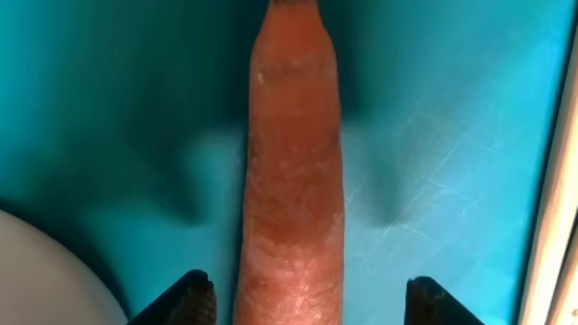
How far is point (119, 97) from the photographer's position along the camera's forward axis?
0.096 m

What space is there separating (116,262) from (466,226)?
0.083 meters

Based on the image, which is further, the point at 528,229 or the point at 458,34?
the point at 528,229

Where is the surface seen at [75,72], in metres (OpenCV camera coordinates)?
(-0.042, -0.018, 0.093)

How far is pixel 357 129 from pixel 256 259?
33 millimetres

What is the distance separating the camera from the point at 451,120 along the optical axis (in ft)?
0.314

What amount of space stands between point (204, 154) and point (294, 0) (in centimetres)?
4.0

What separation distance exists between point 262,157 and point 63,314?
4.5 cm

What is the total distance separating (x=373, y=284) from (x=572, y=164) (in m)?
0.054

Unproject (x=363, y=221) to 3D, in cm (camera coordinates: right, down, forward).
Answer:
(1.7, 1.3, 11.0)

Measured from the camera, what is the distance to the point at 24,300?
0.272 feet

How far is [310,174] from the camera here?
84 mm

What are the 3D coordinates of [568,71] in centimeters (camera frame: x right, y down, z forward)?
(5.4, -1.8, 8.8)

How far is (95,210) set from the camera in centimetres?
11.0

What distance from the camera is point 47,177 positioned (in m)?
0.106

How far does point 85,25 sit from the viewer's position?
89 millimetres

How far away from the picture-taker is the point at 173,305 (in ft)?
0.260

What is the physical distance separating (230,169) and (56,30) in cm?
4.3

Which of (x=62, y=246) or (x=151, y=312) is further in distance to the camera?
(x=62, y=246)

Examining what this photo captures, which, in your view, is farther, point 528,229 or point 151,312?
point 528,229

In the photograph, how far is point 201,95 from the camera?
0.095 m
